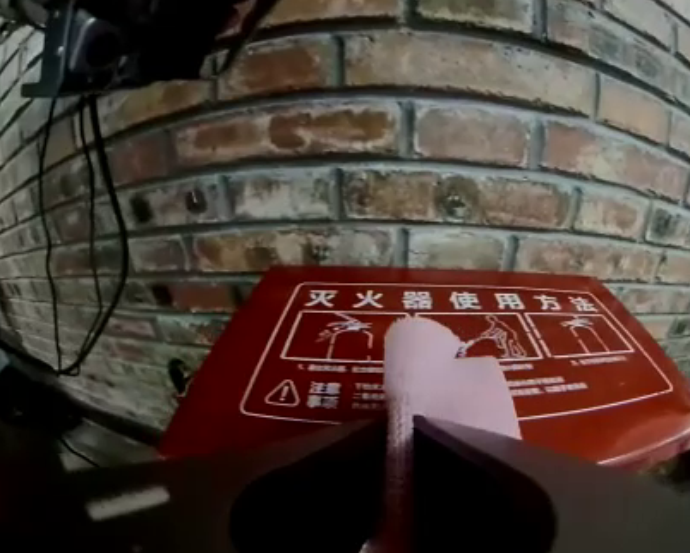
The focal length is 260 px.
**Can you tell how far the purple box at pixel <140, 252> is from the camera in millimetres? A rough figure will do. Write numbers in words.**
no purple box visible

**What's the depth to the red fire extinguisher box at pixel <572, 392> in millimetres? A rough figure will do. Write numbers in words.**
one hundred five millimetres

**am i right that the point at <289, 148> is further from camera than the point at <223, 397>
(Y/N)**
Y

